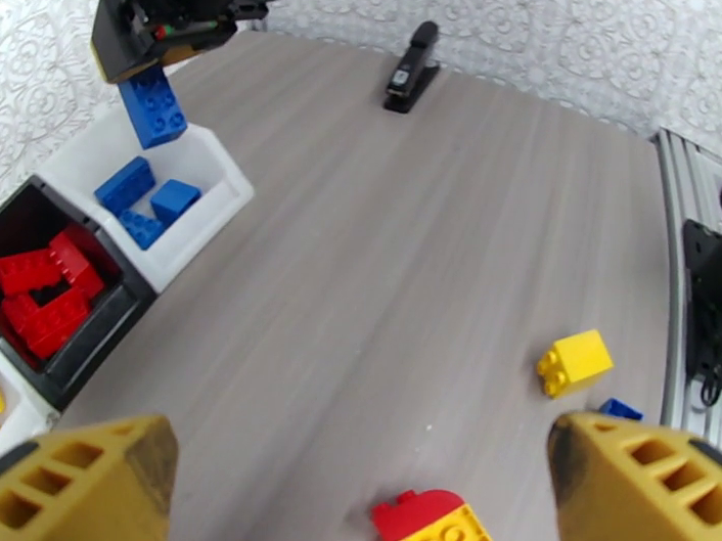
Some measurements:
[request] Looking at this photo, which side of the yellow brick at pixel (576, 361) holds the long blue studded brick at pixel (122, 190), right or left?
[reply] left
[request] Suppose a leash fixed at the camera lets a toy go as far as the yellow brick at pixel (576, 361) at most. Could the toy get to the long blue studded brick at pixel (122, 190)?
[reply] no
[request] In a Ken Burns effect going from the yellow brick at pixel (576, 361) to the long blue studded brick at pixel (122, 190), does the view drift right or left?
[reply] left
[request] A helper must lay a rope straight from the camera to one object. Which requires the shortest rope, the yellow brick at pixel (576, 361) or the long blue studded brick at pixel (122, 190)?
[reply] the yellow brick
